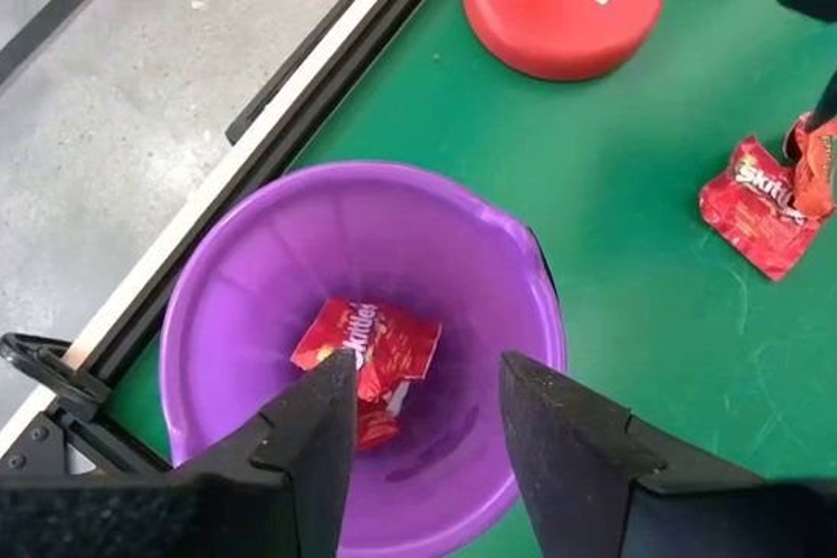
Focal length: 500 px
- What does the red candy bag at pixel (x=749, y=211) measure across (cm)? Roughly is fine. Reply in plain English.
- Something like 7 cm.
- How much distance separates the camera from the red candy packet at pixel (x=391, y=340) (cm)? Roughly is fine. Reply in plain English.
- Close to 30 cm.
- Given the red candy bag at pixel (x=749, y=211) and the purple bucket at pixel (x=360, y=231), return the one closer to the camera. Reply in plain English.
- The purple bucket is the nearer one.
